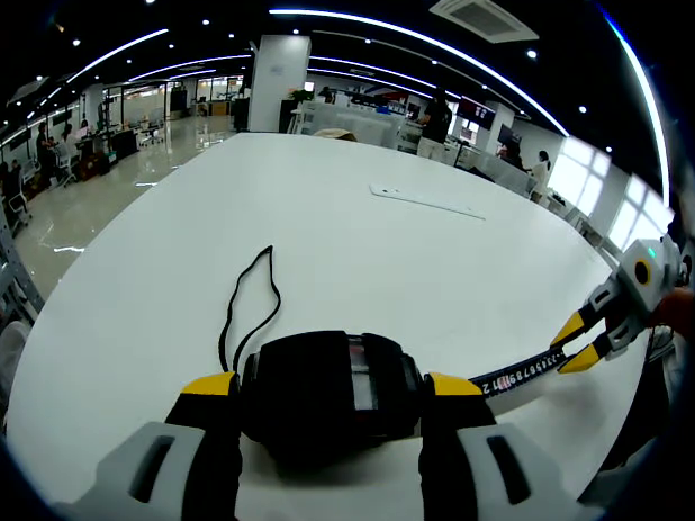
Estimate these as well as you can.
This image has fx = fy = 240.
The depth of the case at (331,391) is 7.4 cm.
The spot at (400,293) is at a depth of 24.1 cm.
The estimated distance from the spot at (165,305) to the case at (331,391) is 17.9 cm.
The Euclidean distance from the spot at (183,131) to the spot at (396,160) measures 542.4 cm.
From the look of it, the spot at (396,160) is 78.3 cm from the camera.
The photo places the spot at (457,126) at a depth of 330.5 cm.
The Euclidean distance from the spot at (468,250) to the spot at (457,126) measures 409.0 cm.
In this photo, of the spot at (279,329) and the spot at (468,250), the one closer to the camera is the spot at (279,329).
